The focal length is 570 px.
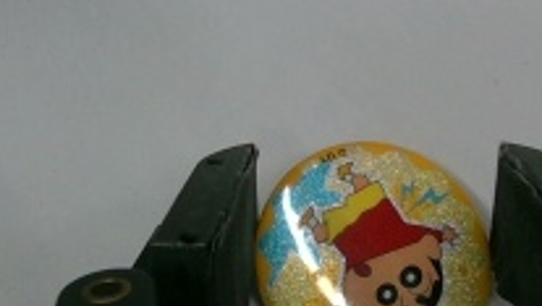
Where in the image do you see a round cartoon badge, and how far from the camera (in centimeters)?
(375, 260), 8.6 centimeters

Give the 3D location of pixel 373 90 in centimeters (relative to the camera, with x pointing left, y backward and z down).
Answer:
(-2.4, -12.9, -1.4)

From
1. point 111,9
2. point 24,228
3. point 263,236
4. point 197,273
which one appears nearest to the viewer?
point 197,273

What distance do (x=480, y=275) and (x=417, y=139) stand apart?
4.1 centimetres

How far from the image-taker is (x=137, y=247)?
11.6 centimetres

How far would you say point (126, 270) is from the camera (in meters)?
0.070

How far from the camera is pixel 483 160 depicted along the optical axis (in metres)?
0.117

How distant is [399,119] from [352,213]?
0.042 metres

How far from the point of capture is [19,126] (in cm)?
13.3

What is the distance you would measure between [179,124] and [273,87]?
2.3cm

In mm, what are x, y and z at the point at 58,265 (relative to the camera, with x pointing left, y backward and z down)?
(41, -116, 22)

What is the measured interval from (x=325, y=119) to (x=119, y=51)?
0.053m

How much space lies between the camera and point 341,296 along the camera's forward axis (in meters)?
0.085

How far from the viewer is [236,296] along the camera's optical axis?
3.16 inches

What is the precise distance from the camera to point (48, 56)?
5.59 inches

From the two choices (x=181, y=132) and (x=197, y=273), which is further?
(x=181, y=132)

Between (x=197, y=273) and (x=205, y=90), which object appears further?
(x=205, y=90)

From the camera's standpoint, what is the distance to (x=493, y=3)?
0.138m
